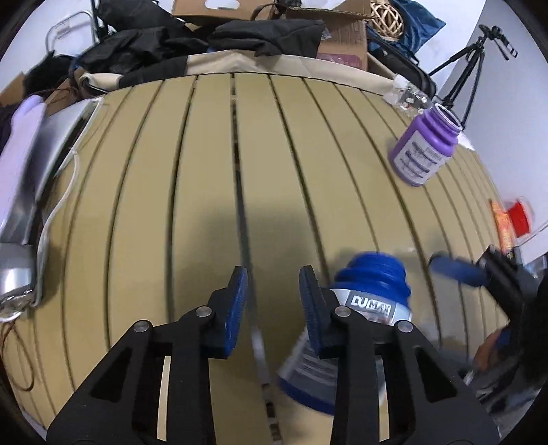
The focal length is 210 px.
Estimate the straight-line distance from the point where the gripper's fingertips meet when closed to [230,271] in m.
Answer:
0.034

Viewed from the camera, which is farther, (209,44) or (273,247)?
(209,44)

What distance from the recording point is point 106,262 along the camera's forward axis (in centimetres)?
12.9

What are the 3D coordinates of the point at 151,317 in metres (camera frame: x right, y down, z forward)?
(-0.086, 0.071, 0.119)

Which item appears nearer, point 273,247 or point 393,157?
point 273,247

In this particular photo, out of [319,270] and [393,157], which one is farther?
[393,157]

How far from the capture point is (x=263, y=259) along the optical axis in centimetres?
15.4

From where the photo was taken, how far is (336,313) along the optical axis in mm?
74

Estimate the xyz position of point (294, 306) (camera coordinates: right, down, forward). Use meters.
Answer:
(0.016, 0.064, 0.141)

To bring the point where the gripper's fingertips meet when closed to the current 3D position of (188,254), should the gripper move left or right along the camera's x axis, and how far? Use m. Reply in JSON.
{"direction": "left", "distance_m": 0.062}

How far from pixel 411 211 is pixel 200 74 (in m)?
0.363

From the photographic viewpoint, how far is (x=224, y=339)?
65mm

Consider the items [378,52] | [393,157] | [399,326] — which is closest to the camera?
[399,326]

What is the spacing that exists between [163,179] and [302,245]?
0.446ft

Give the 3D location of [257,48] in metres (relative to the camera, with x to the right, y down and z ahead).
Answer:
(-0.026, -0.286, 0.271)

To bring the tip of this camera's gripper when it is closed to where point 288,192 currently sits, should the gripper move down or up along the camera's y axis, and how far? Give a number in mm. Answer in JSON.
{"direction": "up", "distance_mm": 57}

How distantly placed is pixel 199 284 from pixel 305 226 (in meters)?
0.095

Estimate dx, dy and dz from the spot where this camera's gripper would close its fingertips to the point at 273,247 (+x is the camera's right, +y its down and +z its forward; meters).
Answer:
(0.001, -0.012, 0.029)

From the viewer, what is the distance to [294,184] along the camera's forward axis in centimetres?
19.0

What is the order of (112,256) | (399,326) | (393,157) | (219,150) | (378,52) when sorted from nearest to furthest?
(399,326), (112,256), (219,150), (393,157), (378,52)

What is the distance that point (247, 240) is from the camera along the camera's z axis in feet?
0.522

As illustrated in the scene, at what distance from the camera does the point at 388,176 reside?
219 millimetres

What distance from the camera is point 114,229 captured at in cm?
14.3

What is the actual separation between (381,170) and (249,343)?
22.3cm

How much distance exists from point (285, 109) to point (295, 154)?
83mm

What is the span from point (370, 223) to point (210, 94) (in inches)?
9.98

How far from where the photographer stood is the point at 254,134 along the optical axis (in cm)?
21.3
